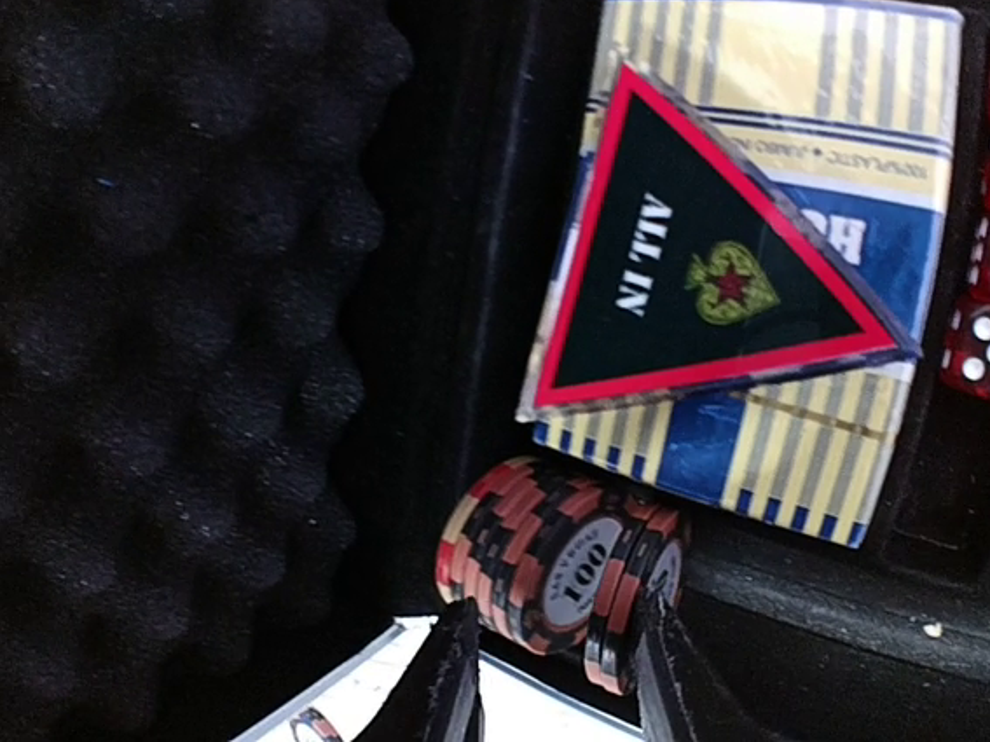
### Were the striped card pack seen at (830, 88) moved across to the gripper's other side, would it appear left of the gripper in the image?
Yes

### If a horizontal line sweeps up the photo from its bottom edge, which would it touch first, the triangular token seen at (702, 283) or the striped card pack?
The triangular token

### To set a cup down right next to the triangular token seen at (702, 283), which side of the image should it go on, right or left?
Right

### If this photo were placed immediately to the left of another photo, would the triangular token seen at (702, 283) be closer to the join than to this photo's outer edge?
Yes

